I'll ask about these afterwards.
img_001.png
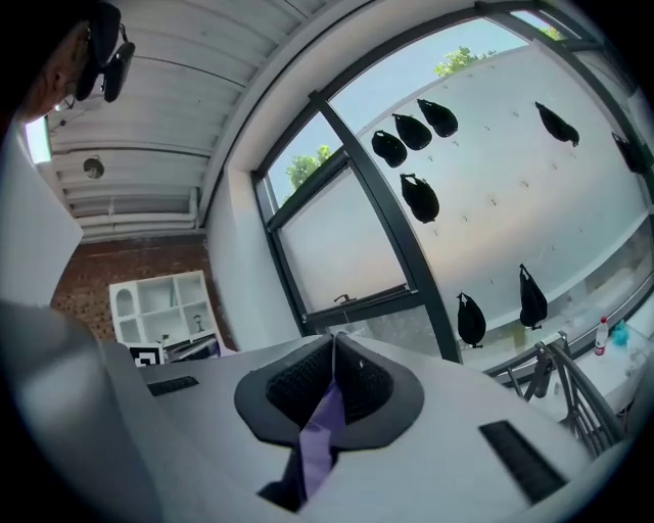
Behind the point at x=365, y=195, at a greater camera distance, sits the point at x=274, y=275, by 15 inches.
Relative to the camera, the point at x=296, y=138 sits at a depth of 42 inches.
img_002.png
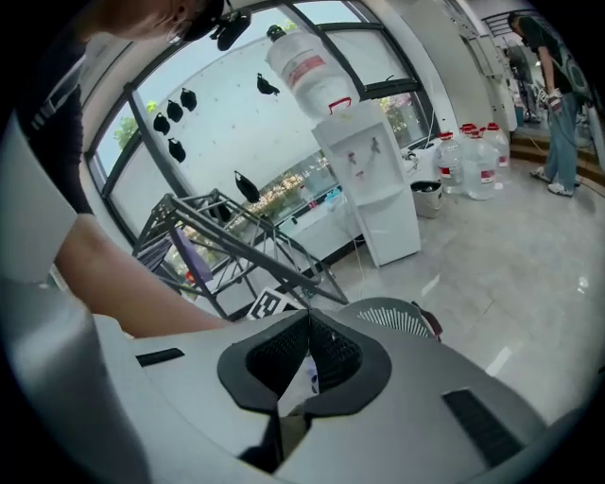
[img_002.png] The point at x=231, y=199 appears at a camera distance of 29 inches.
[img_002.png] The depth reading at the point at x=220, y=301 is 41 inches.
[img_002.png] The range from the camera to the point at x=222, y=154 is 36 inches.
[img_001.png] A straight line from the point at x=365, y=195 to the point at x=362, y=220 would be 5 inches long.
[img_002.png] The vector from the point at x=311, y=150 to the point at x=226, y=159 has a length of 27 inches.
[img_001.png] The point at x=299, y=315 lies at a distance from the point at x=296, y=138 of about 56 inches.
